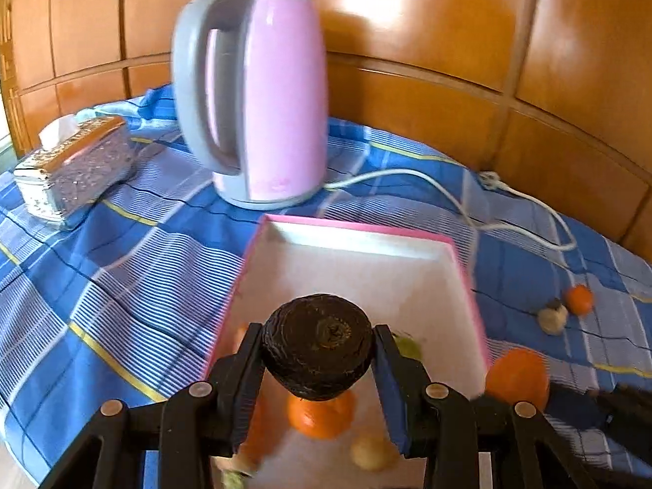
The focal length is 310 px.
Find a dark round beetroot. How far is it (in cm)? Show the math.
Location: (315, 338)
Opposite edges: (281, 306), (355, 381)
Size in pixels = sqrt((355 - 281)**2 + (381 - 306)**2) = 105 px
Physical size ~ 3.9 cm
Distance = focal length * physical size / size in pixels = 310 * 3.9 / 105 = 11.5 cm
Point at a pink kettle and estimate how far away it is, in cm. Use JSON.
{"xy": [249, 50], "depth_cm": 22.6}
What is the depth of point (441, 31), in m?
0.338
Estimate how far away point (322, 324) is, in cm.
11.0
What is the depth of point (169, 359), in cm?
19.3
